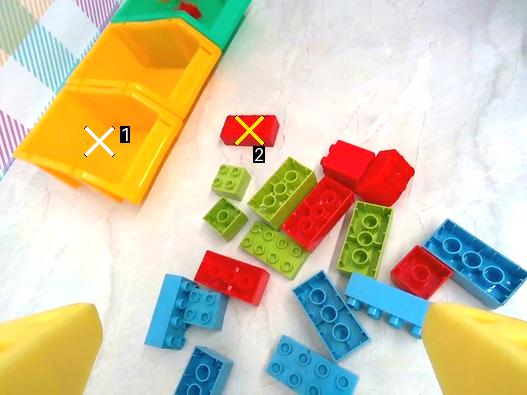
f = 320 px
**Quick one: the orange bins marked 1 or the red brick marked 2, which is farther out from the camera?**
orange bins

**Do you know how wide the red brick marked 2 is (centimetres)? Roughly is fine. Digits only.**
4

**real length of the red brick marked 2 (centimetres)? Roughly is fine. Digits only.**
7

